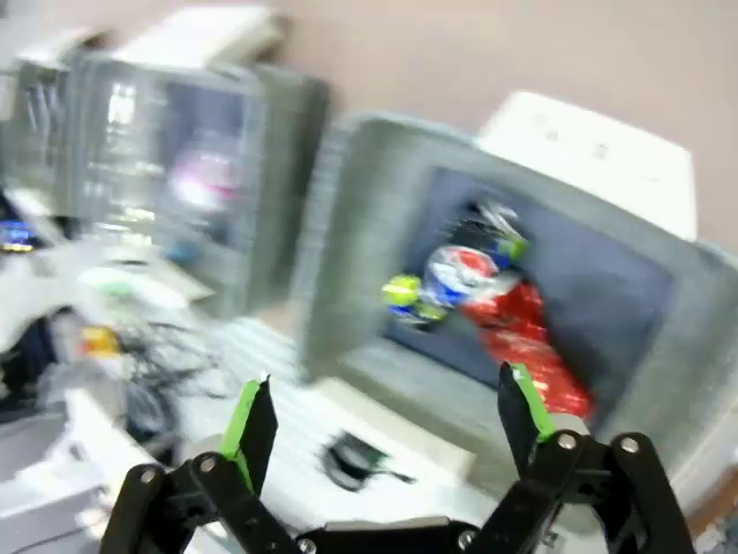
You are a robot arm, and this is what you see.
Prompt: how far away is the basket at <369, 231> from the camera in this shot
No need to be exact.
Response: Somewhere near 34 centimeters.

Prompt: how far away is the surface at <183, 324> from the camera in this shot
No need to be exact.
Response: Somewhere near 73 centimeters.

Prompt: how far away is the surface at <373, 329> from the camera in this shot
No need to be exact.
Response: Somewhere near 37 centimeters.

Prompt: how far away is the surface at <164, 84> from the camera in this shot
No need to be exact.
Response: Somewhere near 42 centimeters.

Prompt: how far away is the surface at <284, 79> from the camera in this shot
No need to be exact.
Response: Somewhere near 30 centimeters.

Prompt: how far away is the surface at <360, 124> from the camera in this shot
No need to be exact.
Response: Somewhere near 25 centimeters.

